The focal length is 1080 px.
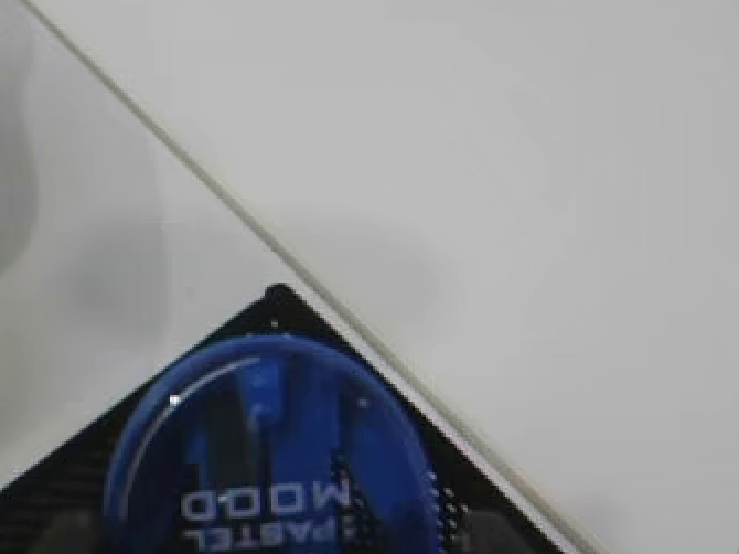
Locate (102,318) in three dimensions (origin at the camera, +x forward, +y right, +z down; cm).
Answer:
(26.2, -6.6, 1.0)

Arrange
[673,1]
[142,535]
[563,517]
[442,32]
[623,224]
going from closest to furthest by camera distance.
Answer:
[142,535] < [563,517] < [623,224] < [442,32] < [673,1]

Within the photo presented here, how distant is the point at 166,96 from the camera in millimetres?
308

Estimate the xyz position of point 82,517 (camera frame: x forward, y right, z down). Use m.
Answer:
(0.110, -0.030, 0.025)

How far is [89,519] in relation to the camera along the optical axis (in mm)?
109

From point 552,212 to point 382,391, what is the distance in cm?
20.6

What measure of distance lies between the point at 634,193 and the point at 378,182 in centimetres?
7.9

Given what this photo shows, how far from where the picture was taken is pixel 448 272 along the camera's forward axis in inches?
11.69

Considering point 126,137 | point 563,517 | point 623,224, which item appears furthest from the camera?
point 623,224

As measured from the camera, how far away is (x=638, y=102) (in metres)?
0.353

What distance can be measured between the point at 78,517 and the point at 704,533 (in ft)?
0.656

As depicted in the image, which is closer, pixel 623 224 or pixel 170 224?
pixel 170 224

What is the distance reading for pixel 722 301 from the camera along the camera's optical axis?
1.033 ft

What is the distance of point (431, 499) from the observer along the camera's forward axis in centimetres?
12.0

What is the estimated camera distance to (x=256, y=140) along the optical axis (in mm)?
307

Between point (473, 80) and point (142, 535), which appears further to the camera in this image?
point (473, 80)

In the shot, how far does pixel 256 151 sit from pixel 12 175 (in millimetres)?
68

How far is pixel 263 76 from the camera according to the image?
1.055 ft

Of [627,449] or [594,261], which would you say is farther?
[594,261]

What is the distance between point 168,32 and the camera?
0.322 m

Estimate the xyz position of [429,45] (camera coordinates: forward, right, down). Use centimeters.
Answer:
(34.6, 1.8, -7.3)

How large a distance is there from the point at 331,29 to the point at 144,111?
0.070 m
